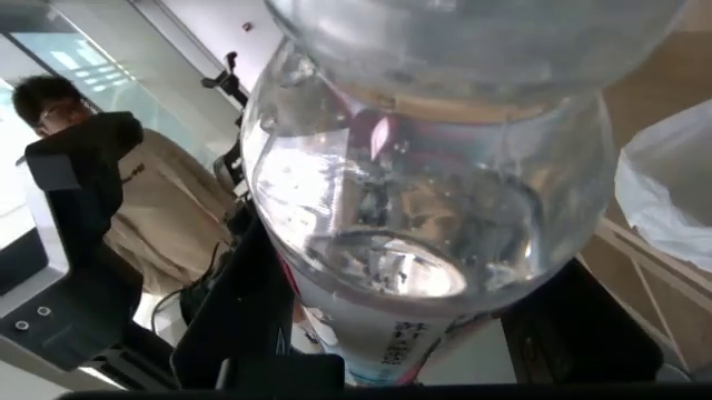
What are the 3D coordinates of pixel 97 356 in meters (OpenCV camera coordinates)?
(-0.202, 0.123, 0.279)

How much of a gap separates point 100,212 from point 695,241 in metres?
0.641

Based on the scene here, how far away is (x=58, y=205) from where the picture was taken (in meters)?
0.226

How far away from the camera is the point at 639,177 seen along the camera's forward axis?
58.4cm

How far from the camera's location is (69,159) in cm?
20.7

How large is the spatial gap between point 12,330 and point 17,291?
2.9 centimetres

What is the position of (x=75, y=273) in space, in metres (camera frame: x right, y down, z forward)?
(-0.197, 0.052, 0.250)

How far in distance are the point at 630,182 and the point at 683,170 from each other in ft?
0.262

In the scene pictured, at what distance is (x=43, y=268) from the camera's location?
0.248 meters

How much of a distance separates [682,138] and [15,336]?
32.63 inches

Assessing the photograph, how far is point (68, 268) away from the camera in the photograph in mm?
246

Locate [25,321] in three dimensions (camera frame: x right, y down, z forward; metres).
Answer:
(-0.231, 0.085, 0.249)

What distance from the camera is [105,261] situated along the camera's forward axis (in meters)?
0.271

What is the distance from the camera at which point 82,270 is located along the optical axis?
0.254 meters

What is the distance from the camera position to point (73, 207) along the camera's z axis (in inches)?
9.13

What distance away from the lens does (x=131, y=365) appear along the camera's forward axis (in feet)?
0.975
